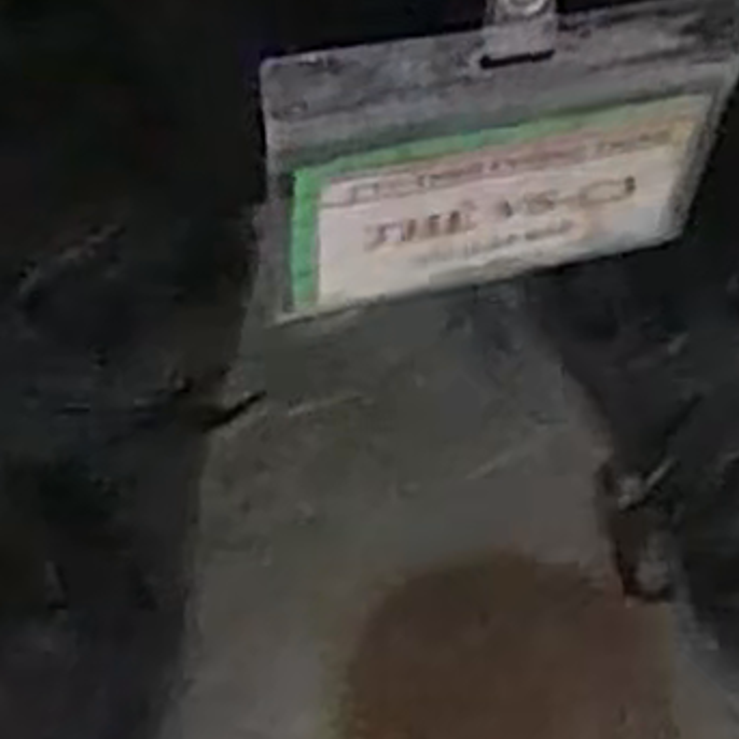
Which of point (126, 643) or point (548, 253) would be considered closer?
point (548, 253)

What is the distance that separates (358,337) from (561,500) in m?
0.100

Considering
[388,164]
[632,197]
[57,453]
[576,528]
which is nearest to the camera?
[388,164]

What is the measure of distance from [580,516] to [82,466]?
0.184 metres

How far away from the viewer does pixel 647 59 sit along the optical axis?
13.17 inches

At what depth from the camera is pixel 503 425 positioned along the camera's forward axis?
62.1 cm

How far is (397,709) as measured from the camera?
0.569 meters

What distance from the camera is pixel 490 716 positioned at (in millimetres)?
567

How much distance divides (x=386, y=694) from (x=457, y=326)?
0.143m

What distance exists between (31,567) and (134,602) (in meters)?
0.034

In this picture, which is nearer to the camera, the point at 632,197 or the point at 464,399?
the point at 632,197

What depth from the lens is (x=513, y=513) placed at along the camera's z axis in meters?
0.605

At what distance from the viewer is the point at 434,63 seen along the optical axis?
1.056 ft

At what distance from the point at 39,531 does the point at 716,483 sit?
213 millimetres

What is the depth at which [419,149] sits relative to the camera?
1.112 feet

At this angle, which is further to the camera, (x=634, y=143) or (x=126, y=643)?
(x=126, y=643)

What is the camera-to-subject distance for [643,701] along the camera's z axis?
562 mm

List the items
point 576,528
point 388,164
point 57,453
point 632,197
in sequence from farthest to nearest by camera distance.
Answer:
point 576,528, point 57,453, point 632,197, point 388,164

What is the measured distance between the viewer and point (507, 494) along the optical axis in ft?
1.998

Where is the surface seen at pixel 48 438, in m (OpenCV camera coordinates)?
(-0.097, 0.021, 0.517)

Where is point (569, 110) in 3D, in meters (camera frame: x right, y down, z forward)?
(0.042, -0.054, 0.342)

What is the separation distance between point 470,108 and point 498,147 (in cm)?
1.5

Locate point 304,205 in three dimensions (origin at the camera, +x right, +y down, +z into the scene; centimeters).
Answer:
(-1.3, -3.4, 34.2)
